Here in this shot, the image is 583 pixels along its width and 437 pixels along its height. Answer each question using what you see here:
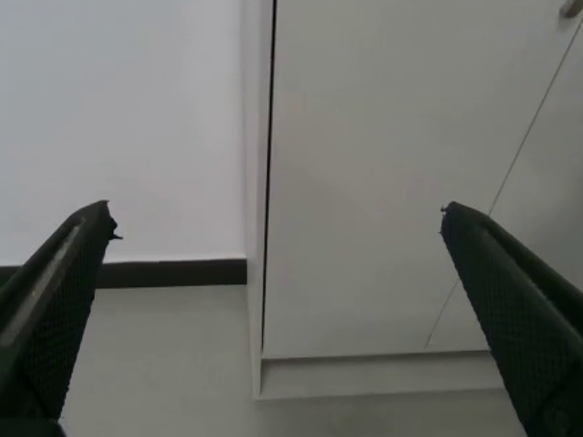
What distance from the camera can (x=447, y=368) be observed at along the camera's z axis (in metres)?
0.698

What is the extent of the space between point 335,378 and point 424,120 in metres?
0.440

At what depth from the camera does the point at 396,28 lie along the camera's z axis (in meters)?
0.320

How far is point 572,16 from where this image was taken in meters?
0.337

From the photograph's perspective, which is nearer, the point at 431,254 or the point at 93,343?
the point at 431,254

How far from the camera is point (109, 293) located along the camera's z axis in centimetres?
75.2

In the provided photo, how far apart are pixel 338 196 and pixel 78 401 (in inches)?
19.71

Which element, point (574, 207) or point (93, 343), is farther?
point (93, 343)

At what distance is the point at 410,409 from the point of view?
662 millimetres

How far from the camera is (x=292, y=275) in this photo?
1.545 feet

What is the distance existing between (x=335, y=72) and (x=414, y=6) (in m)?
0.066

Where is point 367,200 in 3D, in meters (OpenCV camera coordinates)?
(0.068, -0.017, 0.417)

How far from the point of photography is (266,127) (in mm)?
350

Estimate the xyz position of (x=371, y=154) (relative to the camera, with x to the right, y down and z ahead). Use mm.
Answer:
(66, -54, 385)

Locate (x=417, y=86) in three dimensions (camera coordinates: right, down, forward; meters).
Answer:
(0.095, -0.100, 0.351)

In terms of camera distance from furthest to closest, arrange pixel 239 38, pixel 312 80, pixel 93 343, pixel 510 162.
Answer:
pixel 93 343, pixel 239 38, pixel 510 162, pixel 312 80

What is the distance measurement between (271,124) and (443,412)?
532mm

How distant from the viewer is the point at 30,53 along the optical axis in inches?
20.20

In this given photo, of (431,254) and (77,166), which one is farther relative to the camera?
(77,166)

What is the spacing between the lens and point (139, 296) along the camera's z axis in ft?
2.476

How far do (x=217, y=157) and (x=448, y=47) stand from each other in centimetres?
37.5

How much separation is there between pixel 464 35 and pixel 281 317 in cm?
33.8

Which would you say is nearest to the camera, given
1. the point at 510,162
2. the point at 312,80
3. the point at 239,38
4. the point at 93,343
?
the point at 312,80
